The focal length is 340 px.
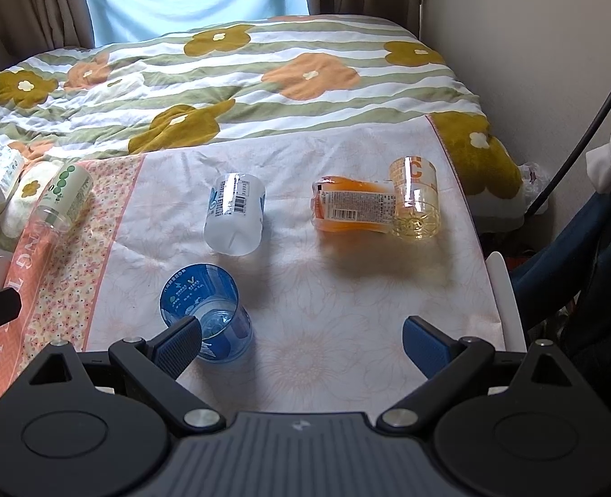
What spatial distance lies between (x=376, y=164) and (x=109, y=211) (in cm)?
37.4

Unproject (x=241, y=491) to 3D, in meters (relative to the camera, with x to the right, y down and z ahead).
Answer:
(-0.009, 0.036, 0.040)

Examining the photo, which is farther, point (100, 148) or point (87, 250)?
point (100, 148)

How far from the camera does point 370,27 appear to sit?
112.2 cm

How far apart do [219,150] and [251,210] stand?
175 millimetres

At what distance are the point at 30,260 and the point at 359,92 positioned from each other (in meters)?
0.833

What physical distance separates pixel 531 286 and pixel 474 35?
0.950 m

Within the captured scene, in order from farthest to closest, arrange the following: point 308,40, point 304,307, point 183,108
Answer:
point 308,40, point 183,108, point 304,307

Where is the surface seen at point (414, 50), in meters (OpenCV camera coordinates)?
(0.380, -0.680, 0.973)

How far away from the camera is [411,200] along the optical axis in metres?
0.333

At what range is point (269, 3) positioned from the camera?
133.3 cm

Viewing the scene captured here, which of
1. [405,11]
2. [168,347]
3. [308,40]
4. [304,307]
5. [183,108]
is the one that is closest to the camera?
[168,347]

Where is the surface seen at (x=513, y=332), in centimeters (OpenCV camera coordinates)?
(20.3, 8.2, 27.7)

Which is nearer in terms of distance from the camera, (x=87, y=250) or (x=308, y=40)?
(x=87, y=250)

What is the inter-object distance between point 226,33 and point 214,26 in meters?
0.168

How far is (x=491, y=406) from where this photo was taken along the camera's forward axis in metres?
0.056

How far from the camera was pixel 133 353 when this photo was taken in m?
0.080

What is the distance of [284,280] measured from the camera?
1.145ft

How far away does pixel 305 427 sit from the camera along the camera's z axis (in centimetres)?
5.6

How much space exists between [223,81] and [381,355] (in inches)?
35.91

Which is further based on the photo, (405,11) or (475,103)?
(405,11)

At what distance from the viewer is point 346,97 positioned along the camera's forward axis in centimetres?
81.7

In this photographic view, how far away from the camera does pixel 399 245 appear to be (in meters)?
0.366
